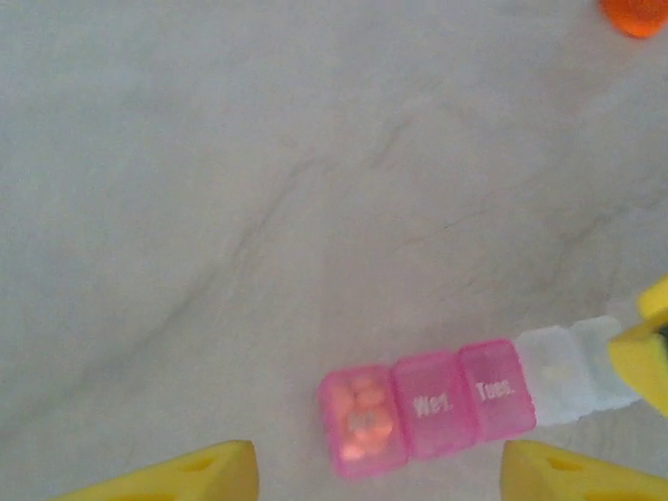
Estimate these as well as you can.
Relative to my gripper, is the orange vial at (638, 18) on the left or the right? right
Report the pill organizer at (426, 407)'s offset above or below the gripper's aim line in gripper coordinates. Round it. down by 5 centimetres
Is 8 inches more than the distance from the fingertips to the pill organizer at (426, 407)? yes
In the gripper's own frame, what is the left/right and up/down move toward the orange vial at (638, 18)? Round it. right by 18 centimetres, up by 10 centimetres
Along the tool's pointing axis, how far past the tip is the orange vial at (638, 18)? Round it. 30 centimetres
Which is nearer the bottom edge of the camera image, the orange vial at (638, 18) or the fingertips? the fingertips
